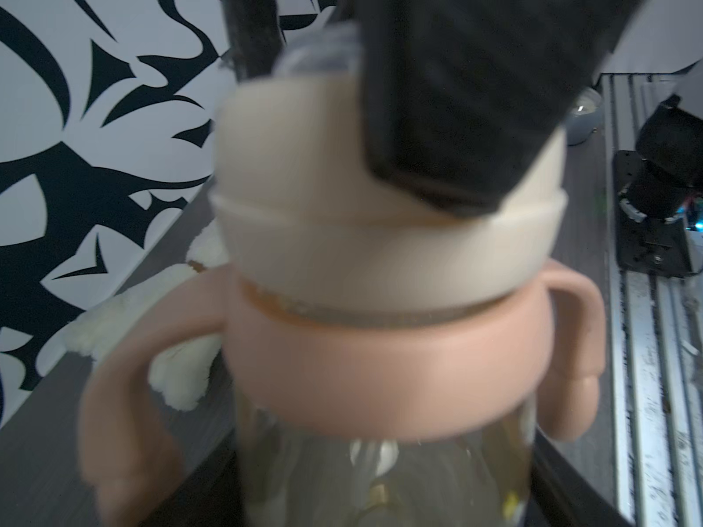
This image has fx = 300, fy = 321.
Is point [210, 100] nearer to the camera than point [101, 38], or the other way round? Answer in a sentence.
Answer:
Between point [101, 38] and point [210, 100], the one closer to the camera is point [101, 38].
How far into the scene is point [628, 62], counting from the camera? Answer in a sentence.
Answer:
Relative to the camera, point [628, 62] sits at a depth of 49.3 centimeters.
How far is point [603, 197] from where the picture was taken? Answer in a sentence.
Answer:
Looking through the camera, point [603, 197] is about 39.2 centimeters away.
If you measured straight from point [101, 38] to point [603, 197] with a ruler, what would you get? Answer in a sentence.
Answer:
Point [101, 38] and point [603, 197] are 78.1 centimeters apart.
